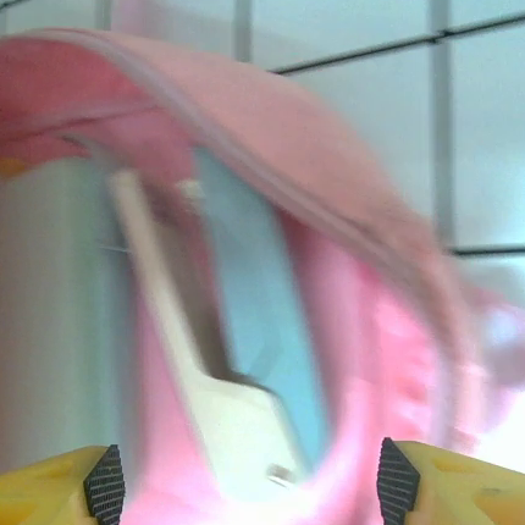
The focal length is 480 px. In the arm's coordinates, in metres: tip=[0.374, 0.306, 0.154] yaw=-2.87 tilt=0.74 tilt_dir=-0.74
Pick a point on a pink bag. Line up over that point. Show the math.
Pink bag: pixel (398, 391)
Spot straight below the gripper: (377, 408)
Offset right in the image ≈ 0.009 m
Offset up in the image ≈ 0.008 m
Image right, in the arm's axes = (cos(yaw), sin(yaw)) = (cos(-2.87), sin(-2.87)) = (-0.963, -0.268)
Image up, in the arm's axes = (-sin(yaw), cos(yaw)) = (0.268, -0.963)
Move = offset right × image right + offset up × image up = 0.009 × (-0.963, -0.268) + 0.008 × (0.268, -0.963) = (-0.007, -0.010) m
Goal = tip + move = (0.374, 0.306) + (-0.007, -0.010) = (0.367, 0.296) m
Distance to move = √((-0.007)² + (-0.010)²) = 0.012 m
Lined up before the move (within 0.02 m)? 0.012 < 0.02, so yes
